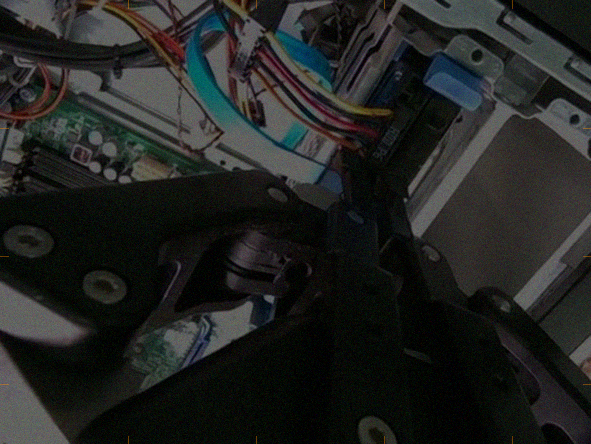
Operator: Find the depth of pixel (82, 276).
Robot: Around 0.071 m
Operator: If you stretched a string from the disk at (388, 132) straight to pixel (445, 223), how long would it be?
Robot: Around 0.163 m
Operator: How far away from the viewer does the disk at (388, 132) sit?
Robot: Around 0.153 m
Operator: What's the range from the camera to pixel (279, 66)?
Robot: Around 0.150 m
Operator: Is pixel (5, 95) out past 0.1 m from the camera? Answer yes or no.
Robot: Yes
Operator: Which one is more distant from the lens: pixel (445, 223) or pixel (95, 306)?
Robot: Pixel (445, 223)
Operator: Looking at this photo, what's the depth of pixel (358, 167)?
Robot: Around 0.151 m
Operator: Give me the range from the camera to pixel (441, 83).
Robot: Around 0.140 m
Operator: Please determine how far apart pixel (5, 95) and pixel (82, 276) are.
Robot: Around 0.262 m
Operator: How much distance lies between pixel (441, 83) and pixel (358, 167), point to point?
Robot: Around 0.033 m
